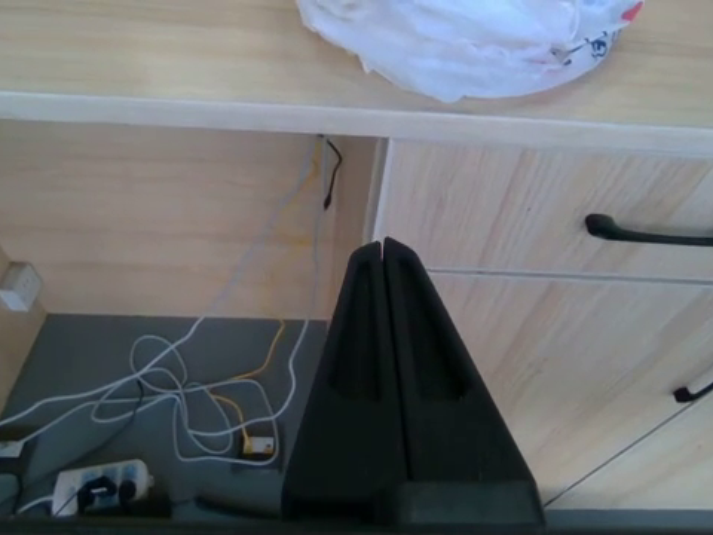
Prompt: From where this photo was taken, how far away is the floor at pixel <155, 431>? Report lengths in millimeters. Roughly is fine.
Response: 1101 millimeters

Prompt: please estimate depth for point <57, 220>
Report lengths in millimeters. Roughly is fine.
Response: 1014 millimeters

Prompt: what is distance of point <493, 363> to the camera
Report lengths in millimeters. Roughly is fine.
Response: 534 millimeters

